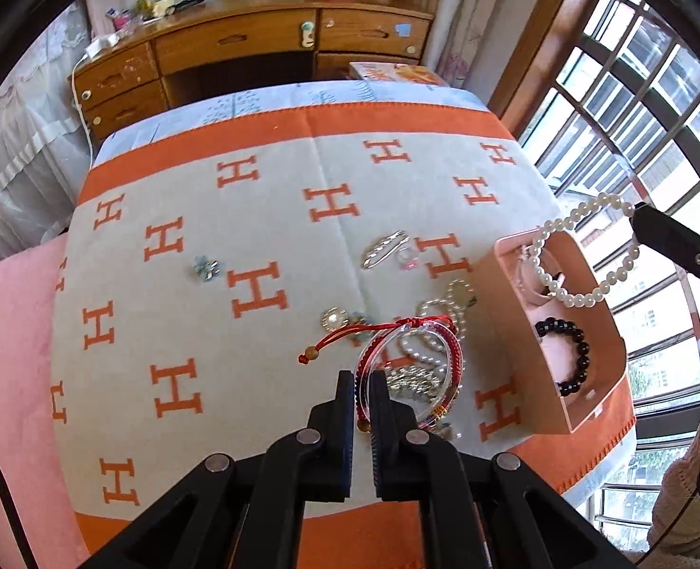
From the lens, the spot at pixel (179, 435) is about 18.1 cm away.
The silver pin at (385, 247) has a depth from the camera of 26.6 cm.
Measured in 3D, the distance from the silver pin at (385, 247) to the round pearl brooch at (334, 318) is 8.2 cm.
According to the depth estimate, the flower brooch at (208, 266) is 23.8 cm from the camera.
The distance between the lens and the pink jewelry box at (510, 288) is 21.3 cm.
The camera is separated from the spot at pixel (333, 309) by 23.7 cm.
